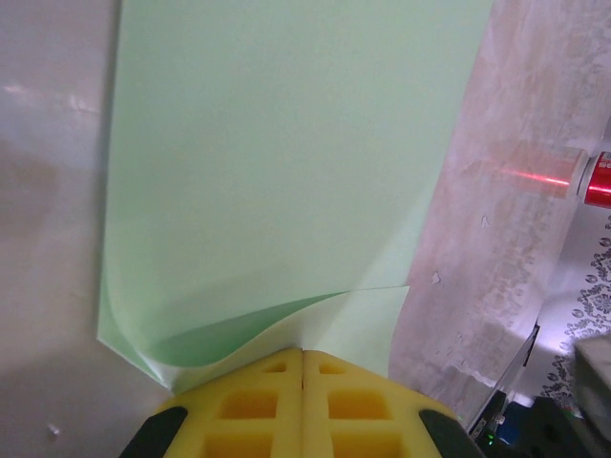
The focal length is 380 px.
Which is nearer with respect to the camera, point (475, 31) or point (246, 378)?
point (246, 378)

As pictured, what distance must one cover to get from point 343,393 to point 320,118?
53 millimetres

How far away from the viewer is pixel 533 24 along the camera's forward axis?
0.153 m

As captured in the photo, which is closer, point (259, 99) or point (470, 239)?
point (259, 99)

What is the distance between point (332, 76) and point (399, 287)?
7.9cm

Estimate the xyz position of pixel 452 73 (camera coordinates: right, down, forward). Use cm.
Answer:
(4.6, -4.7, 11.1)

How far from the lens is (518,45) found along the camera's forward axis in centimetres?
14.8

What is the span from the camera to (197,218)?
60 millimetres

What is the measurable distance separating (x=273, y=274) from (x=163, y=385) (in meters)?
0.029

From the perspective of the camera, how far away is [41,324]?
0.157ft

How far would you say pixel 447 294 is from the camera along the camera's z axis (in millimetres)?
177

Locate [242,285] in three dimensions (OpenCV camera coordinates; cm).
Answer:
(-1.1, 1.0, 7.2)

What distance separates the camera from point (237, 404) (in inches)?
2.81

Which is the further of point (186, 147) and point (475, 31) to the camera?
point (475, 31)

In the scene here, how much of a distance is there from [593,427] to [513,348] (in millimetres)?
359

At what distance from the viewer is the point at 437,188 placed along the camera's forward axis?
130 mm

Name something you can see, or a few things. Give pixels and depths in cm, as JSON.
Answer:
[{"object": "paper", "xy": [286, 144], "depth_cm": 7.0}]

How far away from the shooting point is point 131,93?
0.047 m
